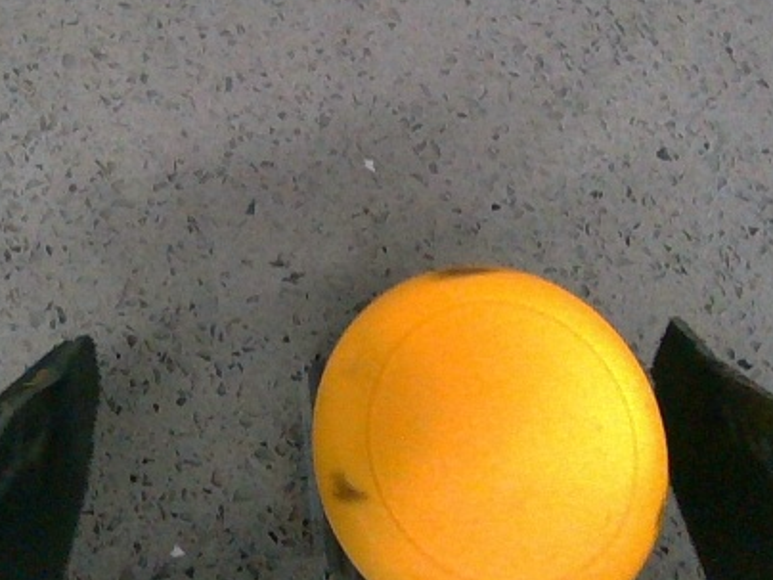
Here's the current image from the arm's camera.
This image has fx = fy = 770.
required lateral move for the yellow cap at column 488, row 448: right
